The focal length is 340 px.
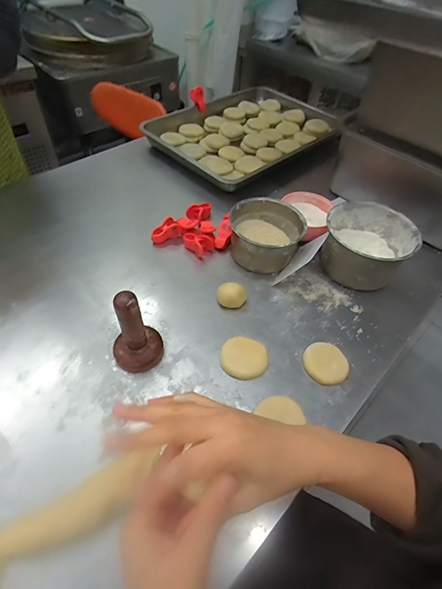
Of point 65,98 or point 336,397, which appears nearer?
point 336,397

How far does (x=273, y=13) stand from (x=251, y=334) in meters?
1.572

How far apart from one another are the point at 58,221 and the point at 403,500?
2.267 ft

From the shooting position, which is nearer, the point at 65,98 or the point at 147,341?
the point at 147,341

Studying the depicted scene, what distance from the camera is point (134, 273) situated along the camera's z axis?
59.0 centimetres

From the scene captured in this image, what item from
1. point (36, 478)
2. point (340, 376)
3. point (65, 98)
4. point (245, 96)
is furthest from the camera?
point (65, 98)

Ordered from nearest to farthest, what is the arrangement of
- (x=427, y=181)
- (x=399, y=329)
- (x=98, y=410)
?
1. (x=98, y=410)
2. (x=399, y=329)
3. (x=427, y=181)

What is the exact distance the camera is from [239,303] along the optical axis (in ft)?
1.768

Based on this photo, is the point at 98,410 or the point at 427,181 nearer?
the point at 98,410

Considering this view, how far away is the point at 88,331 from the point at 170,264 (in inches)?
7.15

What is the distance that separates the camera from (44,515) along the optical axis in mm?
340

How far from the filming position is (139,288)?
56.9 centimetres

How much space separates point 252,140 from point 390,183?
0.362 metres

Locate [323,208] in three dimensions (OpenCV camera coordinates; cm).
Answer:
(20.8, -17.4, 69.0)

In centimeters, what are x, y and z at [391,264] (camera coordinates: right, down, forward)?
(27.1, -4.8, 54.1)

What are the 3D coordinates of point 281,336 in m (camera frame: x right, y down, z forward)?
(0.095, 0.066, 0.534)

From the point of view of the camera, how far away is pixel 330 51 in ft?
4.449

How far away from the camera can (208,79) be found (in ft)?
5.857

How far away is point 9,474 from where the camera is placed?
37.8 centimetres

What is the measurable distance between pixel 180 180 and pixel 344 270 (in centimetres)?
43.0

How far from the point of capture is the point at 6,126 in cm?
75.5

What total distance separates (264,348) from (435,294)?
372 mm
